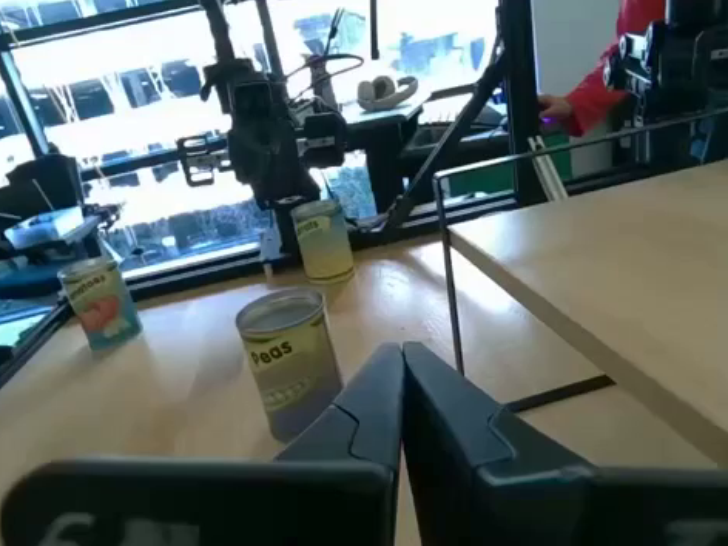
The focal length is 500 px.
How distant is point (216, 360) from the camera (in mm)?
517

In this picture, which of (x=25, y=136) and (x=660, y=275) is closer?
(x=660, y=275)

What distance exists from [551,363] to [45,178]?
2350 millimetres

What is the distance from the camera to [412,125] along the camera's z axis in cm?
128.0

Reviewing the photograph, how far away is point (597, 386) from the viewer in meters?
0.367

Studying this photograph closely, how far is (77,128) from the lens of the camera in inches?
100.62

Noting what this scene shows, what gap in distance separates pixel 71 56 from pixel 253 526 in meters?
3.058

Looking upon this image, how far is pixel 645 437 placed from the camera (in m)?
0.314

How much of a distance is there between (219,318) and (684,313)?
53.8 centimetres

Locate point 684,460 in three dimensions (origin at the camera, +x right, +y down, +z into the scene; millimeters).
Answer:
(187, 110, 294)

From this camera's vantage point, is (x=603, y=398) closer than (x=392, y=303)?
Yes

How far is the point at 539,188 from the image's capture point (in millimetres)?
788

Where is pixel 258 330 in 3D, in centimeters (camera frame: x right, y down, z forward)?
(-7.4, 4.0, 34.5)

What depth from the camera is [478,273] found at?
1.934 feet

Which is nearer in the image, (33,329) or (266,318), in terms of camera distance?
(266,318)

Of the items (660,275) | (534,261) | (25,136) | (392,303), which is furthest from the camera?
(25,136)

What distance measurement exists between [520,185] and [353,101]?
0.780 metres

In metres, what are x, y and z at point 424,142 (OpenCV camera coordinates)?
(0.149, -0.321, 1.238)

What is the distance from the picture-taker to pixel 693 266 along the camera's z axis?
0.632ft

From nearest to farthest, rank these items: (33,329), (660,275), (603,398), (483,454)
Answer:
1. (483,454)
2. (660,275)
3. (603,398)
4. (33,329)

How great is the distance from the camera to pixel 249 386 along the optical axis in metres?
0.456

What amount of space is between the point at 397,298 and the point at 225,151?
259 millimetres

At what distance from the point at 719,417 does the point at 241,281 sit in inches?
26.63
